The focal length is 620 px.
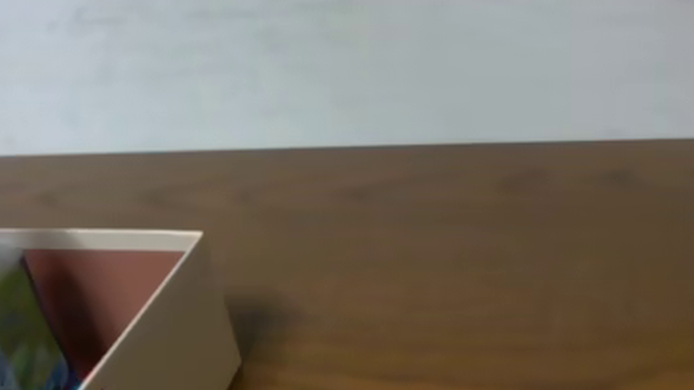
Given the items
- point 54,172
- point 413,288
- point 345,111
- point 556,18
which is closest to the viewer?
point 413,288

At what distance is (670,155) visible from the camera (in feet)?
1.753

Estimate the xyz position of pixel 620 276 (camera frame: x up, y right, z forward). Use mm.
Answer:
(-54, 182, 392)

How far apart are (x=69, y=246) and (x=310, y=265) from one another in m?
0.165

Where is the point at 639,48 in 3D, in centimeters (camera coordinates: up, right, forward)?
(13.0, 26.0, 53.0)

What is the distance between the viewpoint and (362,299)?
409mm

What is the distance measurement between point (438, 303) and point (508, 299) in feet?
0.149

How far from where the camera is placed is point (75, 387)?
363mm

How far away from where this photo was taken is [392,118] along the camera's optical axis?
61.6 centimetres

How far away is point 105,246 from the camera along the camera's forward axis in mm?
343

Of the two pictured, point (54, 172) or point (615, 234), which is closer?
point (615, 234)

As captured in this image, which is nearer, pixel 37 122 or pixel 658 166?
pixel 658 166

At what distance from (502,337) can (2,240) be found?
0.951 feet

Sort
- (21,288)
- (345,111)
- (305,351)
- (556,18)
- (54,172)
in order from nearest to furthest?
(21,288)
(305,351)
(556,18)
(345,111)
(54,172)

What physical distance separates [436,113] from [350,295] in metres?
0.253

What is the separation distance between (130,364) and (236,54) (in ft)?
1.353

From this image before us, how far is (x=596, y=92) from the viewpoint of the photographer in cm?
55.7

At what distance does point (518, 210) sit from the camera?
48.6 centimetres

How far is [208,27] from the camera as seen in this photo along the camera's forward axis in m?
0.613

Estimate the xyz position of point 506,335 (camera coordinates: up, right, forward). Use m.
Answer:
(-0.084, 0.096, 0.357)

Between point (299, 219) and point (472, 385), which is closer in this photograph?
point (472, 385)

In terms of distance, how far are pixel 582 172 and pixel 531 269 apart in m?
0.158

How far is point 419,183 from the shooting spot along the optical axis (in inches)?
21.67
